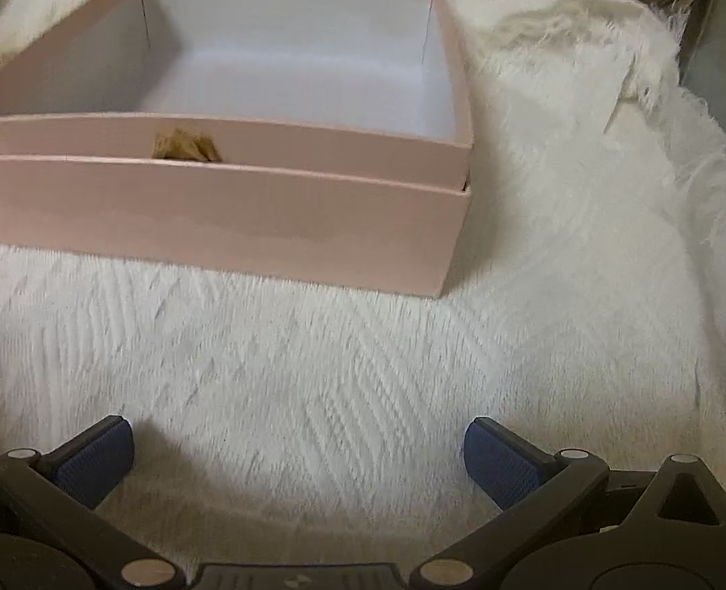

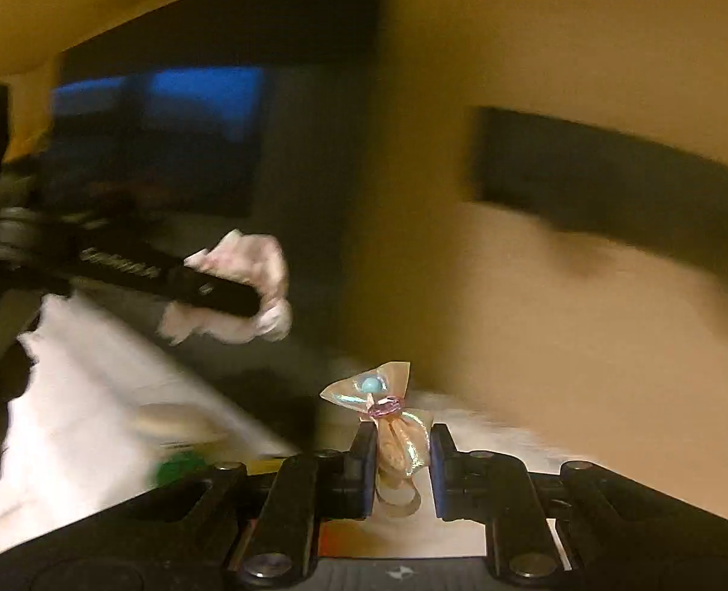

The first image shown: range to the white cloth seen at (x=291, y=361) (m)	0.161
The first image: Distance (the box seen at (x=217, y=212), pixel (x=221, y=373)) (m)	0.053
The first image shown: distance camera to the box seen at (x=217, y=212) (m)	0.159
